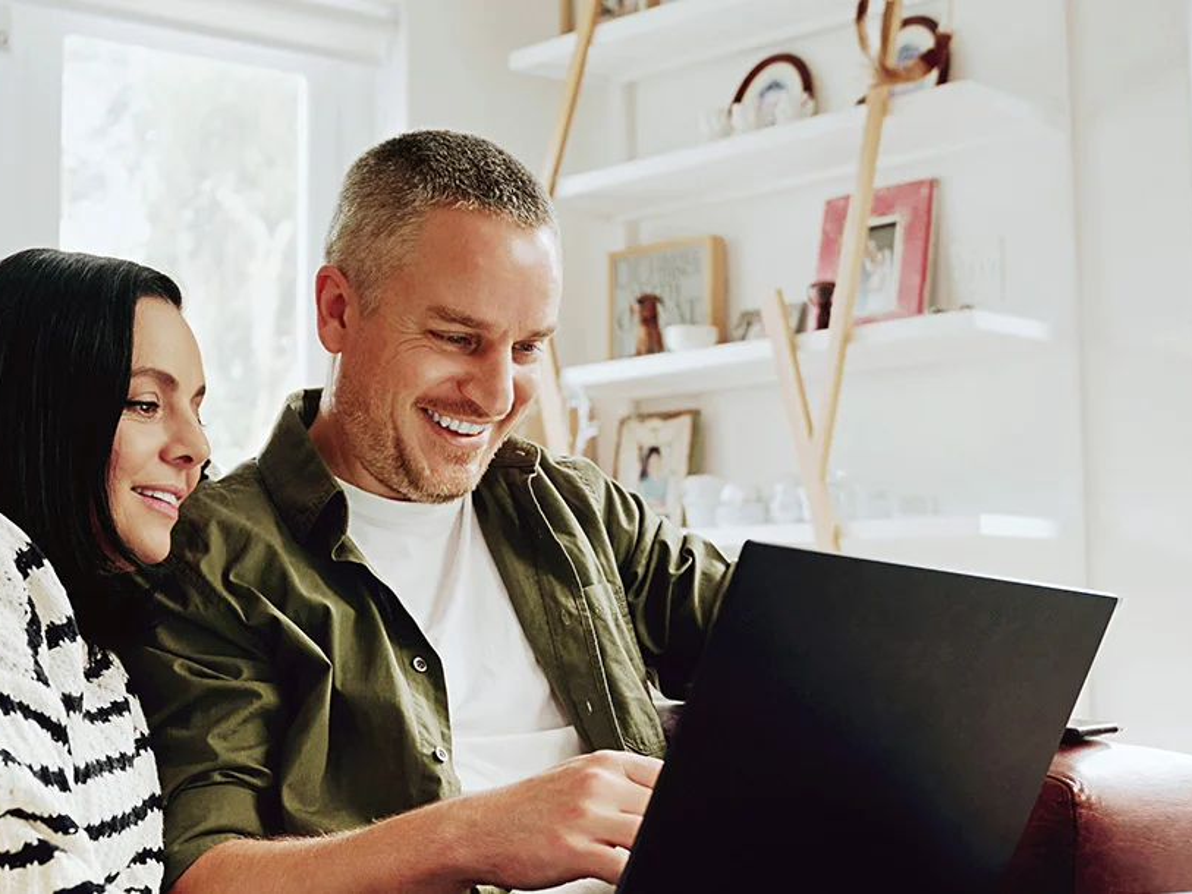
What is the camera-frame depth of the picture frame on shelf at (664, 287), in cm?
377.9
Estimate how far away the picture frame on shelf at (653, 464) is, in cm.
375.8
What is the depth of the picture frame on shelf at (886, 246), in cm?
333.6
